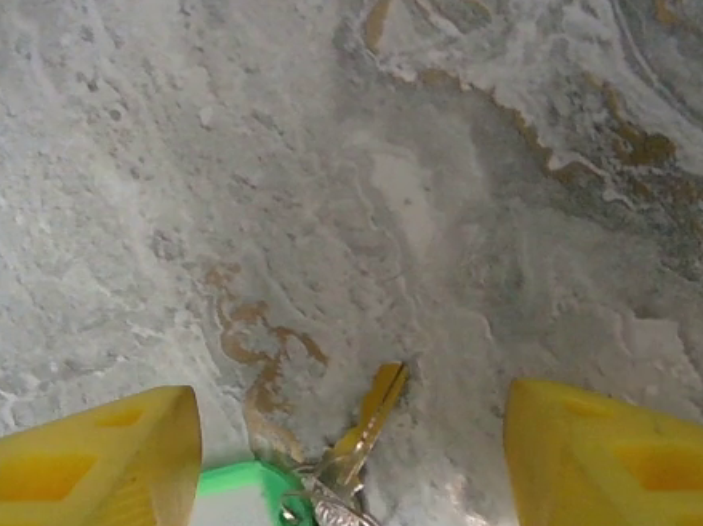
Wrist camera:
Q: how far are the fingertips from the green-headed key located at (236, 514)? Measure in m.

0.038

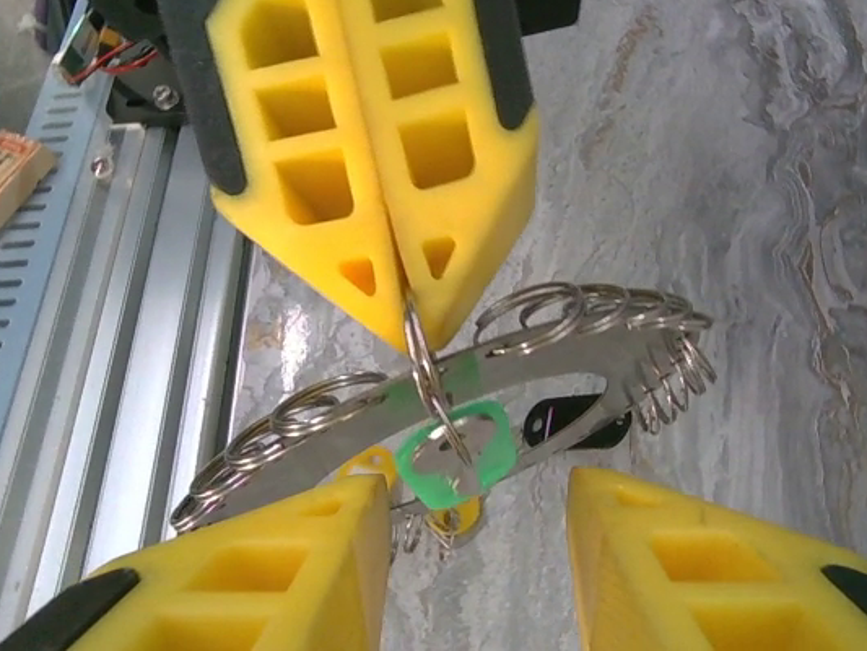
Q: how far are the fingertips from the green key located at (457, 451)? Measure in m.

0.022

